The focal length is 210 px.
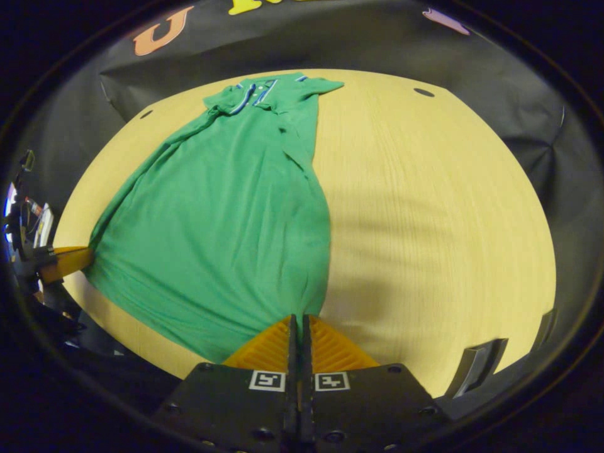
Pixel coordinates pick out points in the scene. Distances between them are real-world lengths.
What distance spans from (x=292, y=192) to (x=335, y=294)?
112 millimetres

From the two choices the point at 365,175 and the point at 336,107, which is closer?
the point at 365,175

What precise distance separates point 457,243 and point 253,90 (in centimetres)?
46.7

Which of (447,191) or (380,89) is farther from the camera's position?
(380,89)

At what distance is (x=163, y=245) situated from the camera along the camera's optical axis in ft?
0.57

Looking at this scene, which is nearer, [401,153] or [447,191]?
[447,191]

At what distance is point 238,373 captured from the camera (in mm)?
62

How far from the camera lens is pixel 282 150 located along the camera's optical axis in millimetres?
227

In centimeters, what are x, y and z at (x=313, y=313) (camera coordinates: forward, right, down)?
(14.1, 0.9, 7.6)

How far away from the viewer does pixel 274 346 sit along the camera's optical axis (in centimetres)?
9.6

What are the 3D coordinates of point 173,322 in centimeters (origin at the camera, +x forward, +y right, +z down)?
(14.2, -12.3, 10.2)

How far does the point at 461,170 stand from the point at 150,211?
15.92 inches

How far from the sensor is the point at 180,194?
20.4 cm

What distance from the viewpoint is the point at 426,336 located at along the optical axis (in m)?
0.12

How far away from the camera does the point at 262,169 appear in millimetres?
213

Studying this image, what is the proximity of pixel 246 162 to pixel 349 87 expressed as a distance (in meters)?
0.32

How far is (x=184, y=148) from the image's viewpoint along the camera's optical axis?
0.25 metres

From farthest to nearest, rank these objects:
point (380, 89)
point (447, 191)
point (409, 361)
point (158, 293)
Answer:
point (380, 89) > point (447, 191) > point (158, 293) > point (409, 361)

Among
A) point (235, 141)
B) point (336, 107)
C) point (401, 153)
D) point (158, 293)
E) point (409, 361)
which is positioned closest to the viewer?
point (409, 361)

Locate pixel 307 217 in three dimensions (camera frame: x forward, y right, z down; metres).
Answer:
(0.178, 0.005, -0.009)

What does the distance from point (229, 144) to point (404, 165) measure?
0.23 metres

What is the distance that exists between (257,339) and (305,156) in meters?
0.20

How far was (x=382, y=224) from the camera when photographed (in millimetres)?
173
